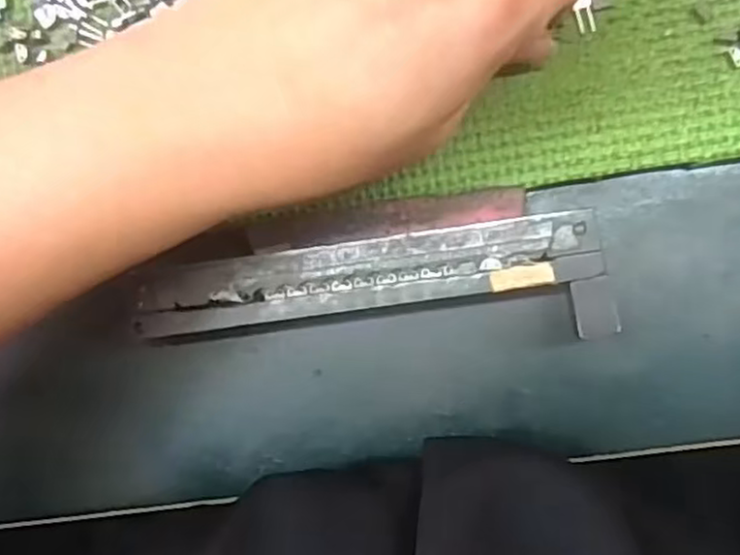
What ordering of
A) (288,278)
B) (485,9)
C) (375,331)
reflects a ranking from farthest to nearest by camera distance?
(375,331)
(288,278)
(485,9)

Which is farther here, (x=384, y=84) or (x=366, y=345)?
(x=366, y=345)

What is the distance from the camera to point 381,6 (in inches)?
6.13

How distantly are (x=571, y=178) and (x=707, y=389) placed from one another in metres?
0.083

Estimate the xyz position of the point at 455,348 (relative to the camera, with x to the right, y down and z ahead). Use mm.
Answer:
(29, 24, 237)

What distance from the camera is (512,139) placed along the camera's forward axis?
22.6 cm

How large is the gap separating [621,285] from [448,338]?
2.38 inches

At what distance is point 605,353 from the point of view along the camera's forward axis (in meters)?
0.231

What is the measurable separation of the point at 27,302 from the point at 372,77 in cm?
9.4

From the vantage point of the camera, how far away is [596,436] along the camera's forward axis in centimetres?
23.3

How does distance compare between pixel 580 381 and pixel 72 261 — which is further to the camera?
pixel 580 381

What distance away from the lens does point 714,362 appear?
22.7 cm

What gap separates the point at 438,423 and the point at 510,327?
0.136ft

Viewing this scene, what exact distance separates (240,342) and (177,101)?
0.106m

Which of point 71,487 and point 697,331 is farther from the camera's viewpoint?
point 71,487

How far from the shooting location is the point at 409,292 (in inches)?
8.25

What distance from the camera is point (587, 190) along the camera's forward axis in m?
0.234

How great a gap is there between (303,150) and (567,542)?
11.3cm

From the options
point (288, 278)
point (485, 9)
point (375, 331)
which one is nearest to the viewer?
point (485, 9)

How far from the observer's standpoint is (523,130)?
226mm

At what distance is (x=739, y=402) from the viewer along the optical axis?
0.226m

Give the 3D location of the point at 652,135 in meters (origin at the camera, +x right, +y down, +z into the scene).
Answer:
(0.091, -0.046, 0.222)

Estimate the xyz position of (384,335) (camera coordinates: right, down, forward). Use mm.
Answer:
(5, 20, 239)
